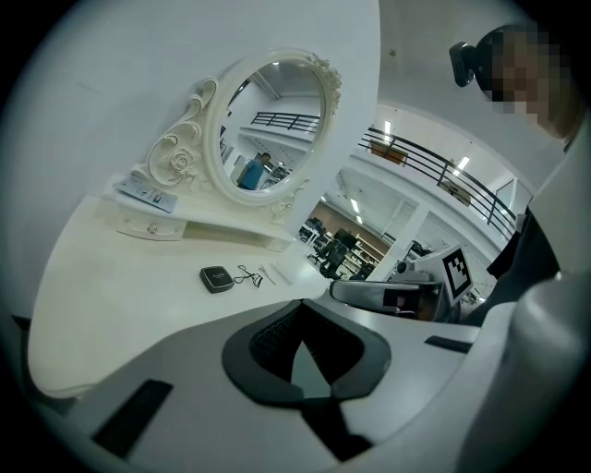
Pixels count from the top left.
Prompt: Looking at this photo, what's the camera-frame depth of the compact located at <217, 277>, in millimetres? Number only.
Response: 292

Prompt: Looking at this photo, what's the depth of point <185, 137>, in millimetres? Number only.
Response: 264

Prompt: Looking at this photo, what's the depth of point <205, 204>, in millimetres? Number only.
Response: 423

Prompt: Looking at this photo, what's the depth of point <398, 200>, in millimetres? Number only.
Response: 2803

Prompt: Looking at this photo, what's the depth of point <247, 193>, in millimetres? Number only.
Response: 529

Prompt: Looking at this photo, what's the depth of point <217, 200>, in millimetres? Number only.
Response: 456

